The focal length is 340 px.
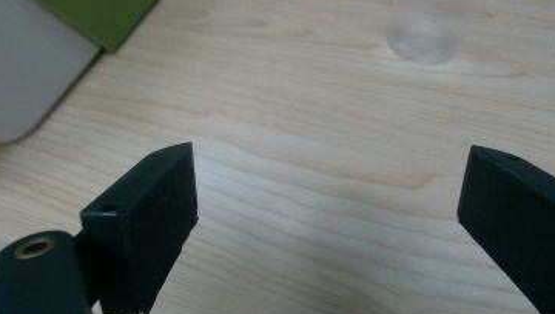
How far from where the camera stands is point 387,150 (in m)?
0.183

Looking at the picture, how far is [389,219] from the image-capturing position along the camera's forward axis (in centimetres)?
16.2

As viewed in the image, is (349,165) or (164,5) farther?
(164,5)

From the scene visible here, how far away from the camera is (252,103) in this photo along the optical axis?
208 millimetres

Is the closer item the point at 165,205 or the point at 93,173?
the point at 165,205

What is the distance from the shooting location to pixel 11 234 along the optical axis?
169mm

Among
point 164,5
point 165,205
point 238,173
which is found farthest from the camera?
point 164,5

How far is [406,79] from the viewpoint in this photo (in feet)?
0.698

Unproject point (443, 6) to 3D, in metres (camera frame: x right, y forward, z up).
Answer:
(0.101, 0.196, 0.092)

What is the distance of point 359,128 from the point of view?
0.193 m

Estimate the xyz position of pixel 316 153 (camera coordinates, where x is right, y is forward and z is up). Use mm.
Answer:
(22, 185, 2)

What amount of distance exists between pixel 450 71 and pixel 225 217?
0.172m

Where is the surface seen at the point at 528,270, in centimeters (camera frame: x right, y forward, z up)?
(5.3, 6.8, -2.4)

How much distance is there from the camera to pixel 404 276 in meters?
0.147

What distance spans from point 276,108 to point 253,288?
10.4cm

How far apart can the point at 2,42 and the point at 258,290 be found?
0.575 ft

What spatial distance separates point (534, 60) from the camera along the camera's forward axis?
0.710ft

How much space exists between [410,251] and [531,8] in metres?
0.232

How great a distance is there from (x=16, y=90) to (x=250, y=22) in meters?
0.154

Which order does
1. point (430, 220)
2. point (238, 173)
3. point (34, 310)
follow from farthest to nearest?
point (238, 173)
point (430, 220)
point (34, 310)

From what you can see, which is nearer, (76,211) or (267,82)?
(76,211)

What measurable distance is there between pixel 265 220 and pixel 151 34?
0.173 meters

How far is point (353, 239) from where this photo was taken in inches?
6.20
